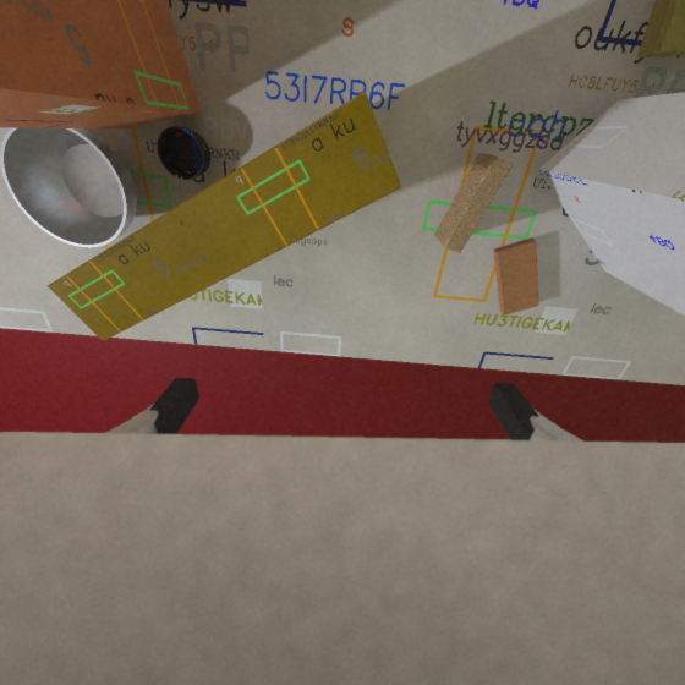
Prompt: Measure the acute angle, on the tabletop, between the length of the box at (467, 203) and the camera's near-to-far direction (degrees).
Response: 19 degrees

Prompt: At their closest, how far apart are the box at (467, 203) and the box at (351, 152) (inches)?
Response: 2.5 inches

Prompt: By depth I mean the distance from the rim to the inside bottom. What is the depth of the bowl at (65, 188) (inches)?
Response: 1.3 inches

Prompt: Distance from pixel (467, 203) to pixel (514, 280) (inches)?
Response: 3.7 inches

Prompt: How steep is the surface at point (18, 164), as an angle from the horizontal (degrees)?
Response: 80 degrees

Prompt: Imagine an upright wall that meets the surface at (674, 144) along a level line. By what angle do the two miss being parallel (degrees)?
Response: 0 degrees

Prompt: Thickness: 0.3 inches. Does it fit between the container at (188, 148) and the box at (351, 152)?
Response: yes

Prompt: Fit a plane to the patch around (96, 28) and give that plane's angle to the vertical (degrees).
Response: 0 degrees

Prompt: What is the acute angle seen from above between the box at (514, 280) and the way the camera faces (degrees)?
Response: 22 degrees

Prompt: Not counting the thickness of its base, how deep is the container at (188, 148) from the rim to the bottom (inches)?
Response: 0.5 inches

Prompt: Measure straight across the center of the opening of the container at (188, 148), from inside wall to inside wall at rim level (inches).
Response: 1.2 inches

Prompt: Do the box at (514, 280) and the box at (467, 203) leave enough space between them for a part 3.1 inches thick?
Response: no

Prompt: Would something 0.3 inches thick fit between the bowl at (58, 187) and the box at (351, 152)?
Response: yes

